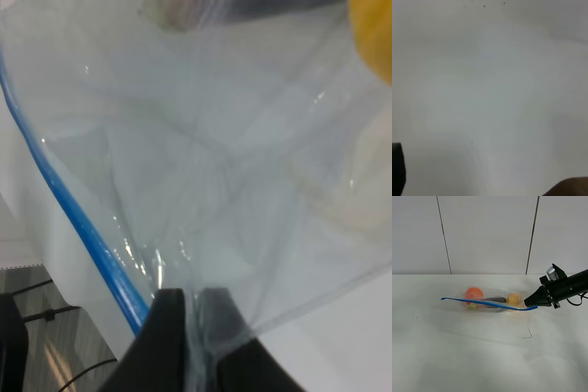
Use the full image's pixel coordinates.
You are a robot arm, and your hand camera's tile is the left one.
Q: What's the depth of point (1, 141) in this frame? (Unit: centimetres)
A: 80.1 centimeters
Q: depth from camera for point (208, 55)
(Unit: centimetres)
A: 35.9 centimeters
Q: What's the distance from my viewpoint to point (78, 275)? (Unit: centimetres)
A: 54.0 centimeters
